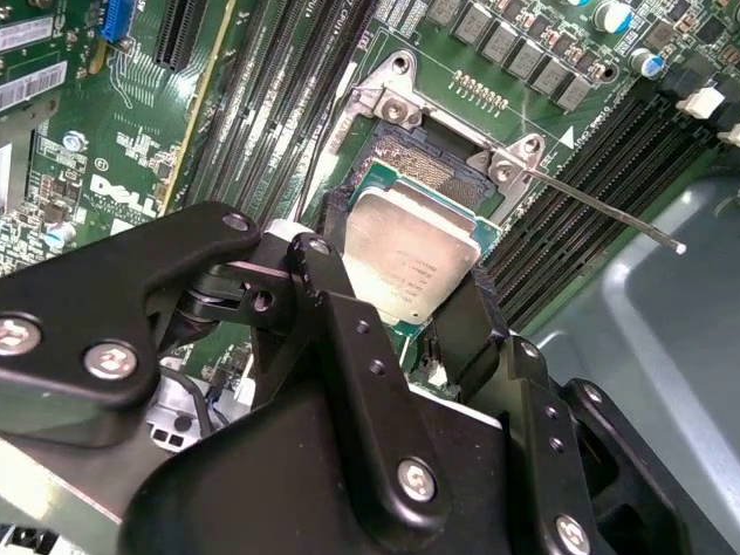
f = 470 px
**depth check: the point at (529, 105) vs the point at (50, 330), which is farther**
The point at (529, 105)

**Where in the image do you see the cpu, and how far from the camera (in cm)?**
(413, 249), 15 cm

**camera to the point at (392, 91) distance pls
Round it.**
16 cm

